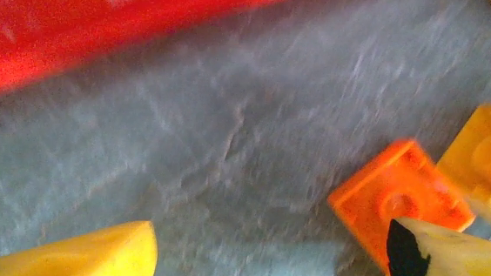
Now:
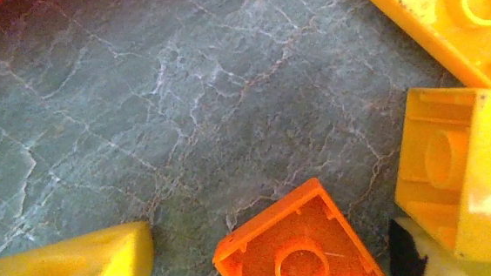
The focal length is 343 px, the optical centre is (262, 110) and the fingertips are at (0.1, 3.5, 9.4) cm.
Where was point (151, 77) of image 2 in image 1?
[349, 64]
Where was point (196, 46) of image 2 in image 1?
[389, 45]
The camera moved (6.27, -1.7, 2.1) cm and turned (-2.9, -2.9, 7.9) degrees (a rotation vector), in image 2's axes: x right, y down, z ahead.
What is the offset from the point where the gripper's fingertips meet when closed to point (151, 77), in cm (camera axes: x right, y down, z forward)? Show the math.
Same point in image 1: (349, 64)
Lens distortion: small
Without the rotation = (349, 64) rotated by (2.9, 2.9, -7.9) degrees = (360, 32)
Shift in x = 360 − 151 = 209 px
Pixels from centre = 360 − 262 = 98 px
Depth = (focal length × move right − pixels from centre × move ahead) / shift = (343 × 6.27 − 98 × 2.1) / 209 = (2150.61 − 205.8) / 209 = 1944.81 / 209 = 9.3 cm
Right of the camera = (x − centre x) × depth / focal length = (151 − 262) × 9.3 / 343 = -3.0 cm
Down from the camera = (y − centre y) × depth / focal length = (77 − 110) × 9.3 / 343 = -0.9 cm
Offset = (right, down, depth) − fingertips = (-3.0, -0.9, 9.3) − (0.1, 3.5, 9.4) = (-3.1, -4.4, -0.1) cm
Between the fingers? no
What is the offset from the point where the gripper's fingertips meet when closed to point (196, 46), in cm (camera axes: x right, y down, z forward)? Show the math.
Same point in image 1: (389, 45)
Lens distortion: small
Without the rotation = (389, 45) rotated by (2.9, 2.9, -7.9) degrees = (399, 7)
Shift in x = 399 − 196 = 203 px
Pixels from centre = 399 − 262 = 137 px
Depth = (focal length × move right − pixels from centre × move ahead) / shift = (343 × 6.27 − 137 × 2.1) / 203 = (2150.61 − 287.7) / 203 = 1862.91 / 203 = 9.2 cm
Right of the camera = (x − centre x) × depth / focal length = (196 − 262) × 9.2 / 343 = -1.8 cm
Down from the camera = (y − centre y) × depth / focal length = (46 − 110) × 9.2 / 343 = -1.7 cm
Offset = (right, down, depth) − fingertips = (-1.8, -1.7, 9.2) − (0.1, 3.5, 9.4) = (-1.9, -5.2, -0.2) cm
Between the fingers? no
